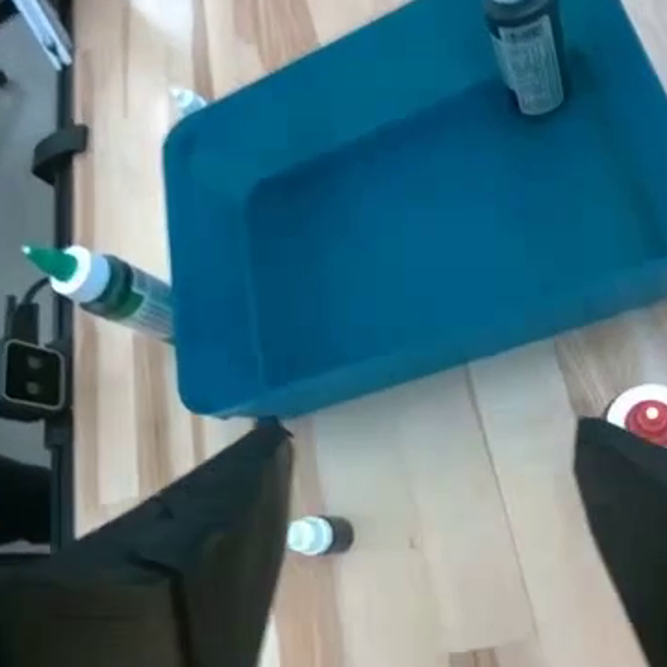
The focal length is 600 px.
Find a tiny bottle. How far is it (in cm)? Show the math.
Location: (113, 289)
Opposite edges: (90, 312), (110, 256)
Span in pixels = sqrt((110 - 90)**2 + (312 - 256)**2) = 59 px
True span ~ 3.2 cm
Distance from the camera = focal length * true span / span in pixels = 600 * 3.2 / 59 = 32.5 cm
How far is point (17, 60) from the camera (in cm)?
223.7
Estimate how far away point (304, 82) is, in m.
0.343
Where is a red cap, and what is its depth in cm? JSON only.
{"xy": [649, 419], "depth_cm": 18.1}
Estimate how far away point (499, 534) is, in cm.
28.5
